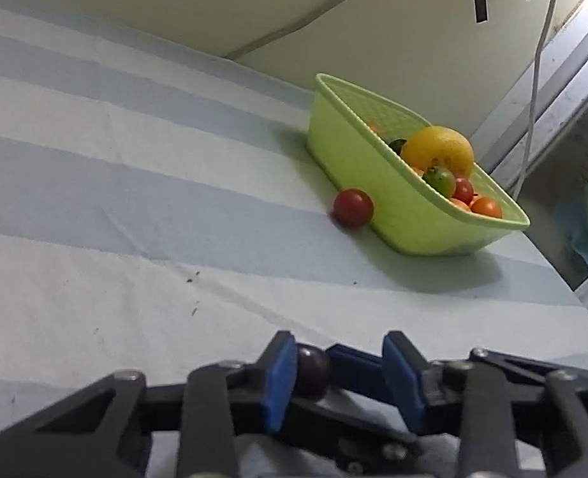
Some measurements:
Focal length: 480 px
(1) Give the depth of point (501, 253) relative to the camera.
a: 83 cm
b: 24 cm
c: 154 cm
d: 45 cm
Solution: d
(2) What's the camera's distance to point (250, 441)?
a: 7 cm
b: 16 cm
c: 4 cm
d: 33 cm
Solution: b
(3) Work out which of point (111, 63) and point (171, 261) is closer to the camera.
a: point (111, 63)
b: point (171, 261)
Solution: b
(4) Which of point (164, 66) or point (335, 209) is the shorter distance from the camera?
a: point (164, 66)
b: point (335, 209)
Solution: b
(5) Point (171, 261) and point (335, 209): distance?
a: 1 cm
b: 6 cm
c: 14 cm
d: 3 cm
Solution: c
(6) Checking: how far is point (250, 161) from my camera right now?
a: 4 cm
b: 31 cm
c: 16 cm
d: 8 cm
Solution: b
